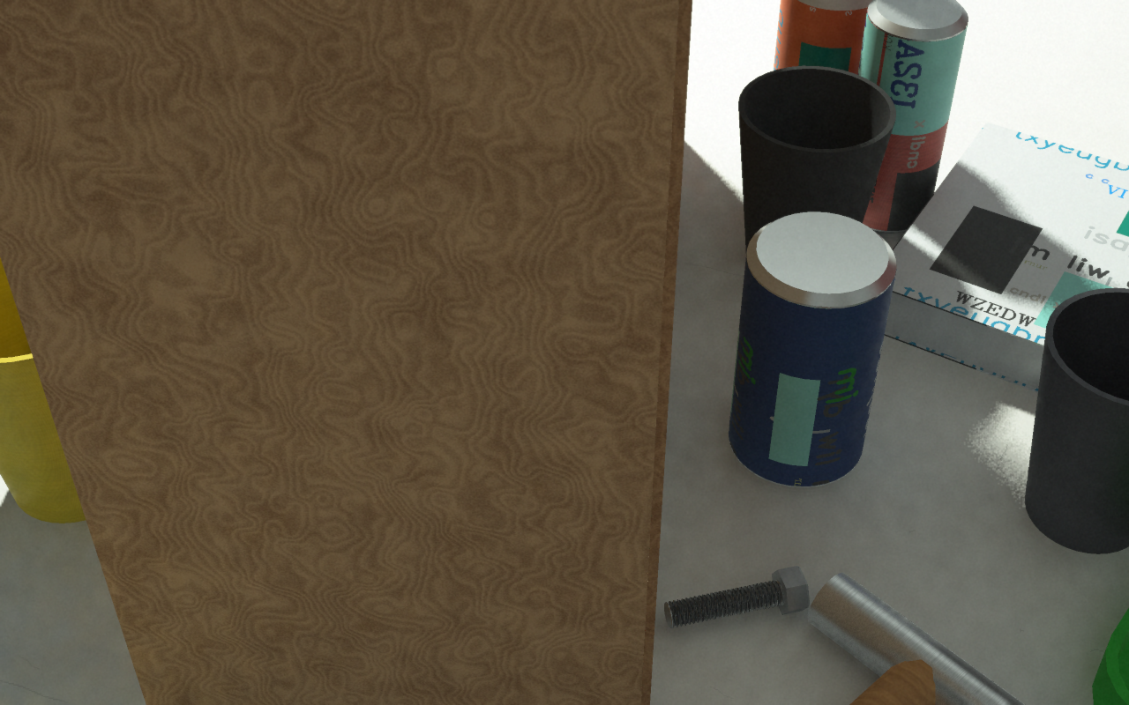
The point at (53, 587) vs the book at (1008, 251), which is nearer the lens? The point at (53, 587) is closer to the camera.
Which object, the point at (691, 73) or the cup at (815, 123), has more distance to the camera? The more distant is the point at (691, 73).
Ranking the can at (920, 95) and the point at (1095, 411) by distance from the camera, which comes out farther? Probably the can at (920, 95).
